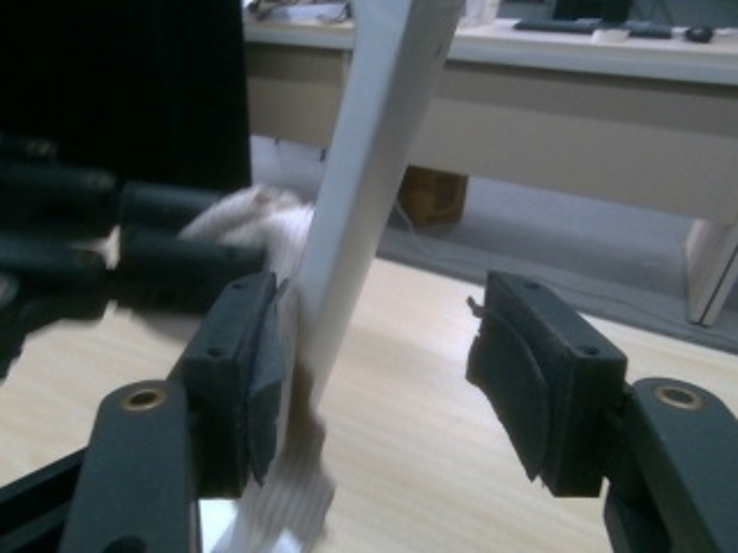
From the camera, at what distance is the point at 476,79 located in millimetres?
1508

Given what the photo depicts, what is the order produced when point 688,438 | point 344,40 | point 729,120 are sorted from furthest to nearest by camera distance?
point 344,40
point 729,120
point 688,438

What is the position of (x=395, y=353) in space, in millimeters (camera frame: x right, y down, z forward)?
(22, 66, 429)

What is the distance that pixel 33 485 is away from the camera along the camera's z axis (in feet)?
0.19

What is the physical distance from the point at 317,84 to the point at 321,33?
0.17 metres

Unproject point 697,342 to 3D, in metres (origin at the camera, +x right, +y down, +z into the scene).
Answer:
(0.948, 0.190, 1.508)

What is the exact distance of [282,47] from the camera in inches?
68.44

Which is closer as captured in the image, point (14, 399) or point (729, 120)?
point (14, 399)

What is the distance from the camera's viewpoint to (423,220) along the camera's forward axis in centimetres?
207.3

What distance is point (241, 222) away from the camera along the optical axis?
0.14 m

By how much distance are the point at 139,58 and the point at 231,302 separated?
1133mm

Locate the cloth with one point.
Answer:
(250,226)

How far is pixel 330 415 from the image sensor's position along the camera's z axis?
366mm

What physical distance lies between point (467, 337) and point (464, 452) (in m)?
0.13

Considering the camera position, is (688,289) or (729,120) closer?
(729,120)

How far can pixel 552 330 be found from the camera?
78mm

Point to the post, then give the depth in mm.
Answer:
(367, 173), 105 mm

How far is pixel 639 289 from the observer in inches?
68.58

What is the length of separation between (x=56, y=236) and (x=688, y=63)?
1.48m
